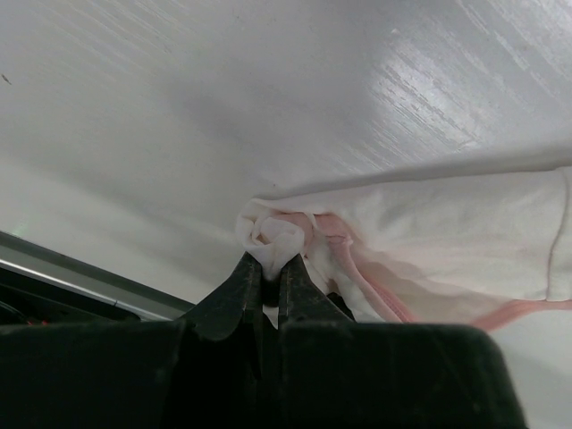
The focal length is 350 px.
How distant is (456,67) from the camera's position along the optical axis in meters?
0.094

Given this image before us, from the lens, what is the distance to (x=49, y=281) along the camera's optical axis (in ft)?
0.745

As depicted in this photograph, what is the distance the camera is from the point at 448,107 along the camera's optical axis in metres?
0.103

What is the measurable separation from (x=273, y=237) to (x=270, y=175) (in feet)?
0.081

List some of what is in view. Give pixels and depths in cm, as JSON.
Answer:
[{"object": "pale pink-white underwear", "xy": [430, 232], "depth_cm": 13.7}]

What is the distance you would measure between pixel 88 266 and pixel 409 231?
185 mm

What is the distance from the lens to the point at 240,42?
0.095 meters

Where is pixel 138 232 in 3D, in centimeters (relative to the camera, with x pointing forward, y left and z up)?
(17.2, 7.4, -0.7)

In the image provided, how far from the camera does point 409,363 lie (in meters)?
0.031

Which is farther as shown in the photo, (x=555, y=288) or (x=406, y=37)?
(x=555, y=288)

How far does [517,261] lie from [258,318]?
0.375 ft

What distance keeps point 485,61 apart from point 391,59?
2.5 centimetres

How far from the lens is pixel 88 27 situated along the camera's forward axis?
97mm

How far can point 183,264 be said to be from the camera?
19.1cm

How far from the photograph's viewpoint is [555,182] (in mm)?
116

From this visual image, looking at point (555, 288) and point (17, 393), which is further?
point (555, 288)

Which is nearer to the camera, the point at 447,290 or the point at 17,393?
the point at 17,393

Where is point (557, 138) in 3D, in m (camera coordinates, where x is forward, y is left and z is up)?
(0.106, -0.083, 0.025)
